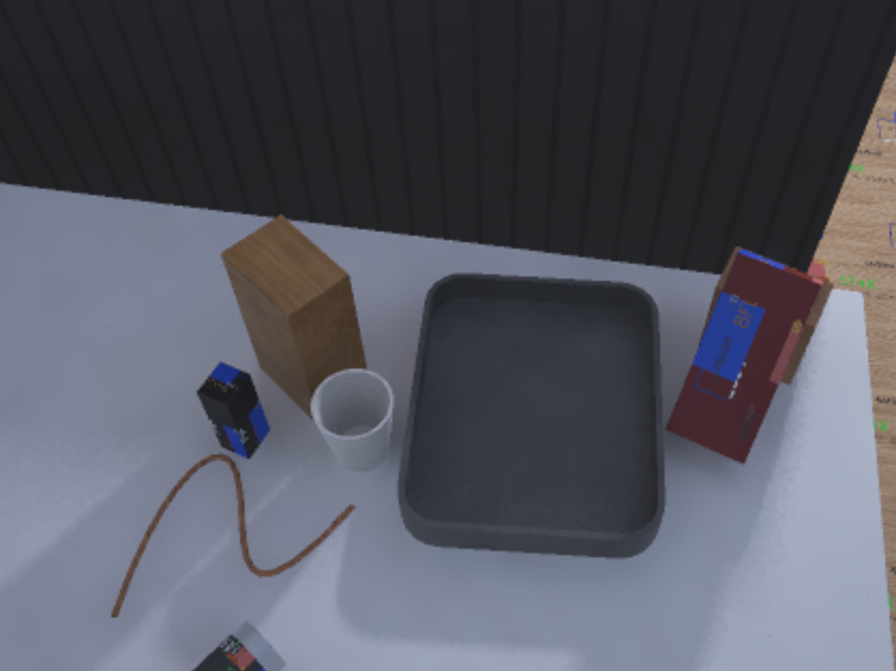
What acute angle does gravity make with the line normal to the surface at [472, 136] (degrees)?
90 deg
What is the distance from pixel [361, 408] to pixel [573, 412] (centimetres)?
20.7 centimetres
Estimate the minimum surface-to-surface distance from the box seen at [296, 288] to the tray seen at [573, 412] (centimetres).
4.7 centimetres
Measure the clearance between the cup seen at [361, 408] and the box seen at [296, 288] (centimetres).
1.0 centimetres
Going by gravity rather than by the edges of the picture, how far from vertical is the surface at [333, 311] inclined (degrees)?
0 deg
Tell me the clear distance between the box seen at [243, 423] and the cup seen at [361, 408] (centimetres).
5.6 centimetres
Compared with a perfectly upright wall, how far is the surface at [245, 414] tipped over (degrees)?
0 deg
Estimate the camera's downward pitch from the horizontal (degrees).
55 deg
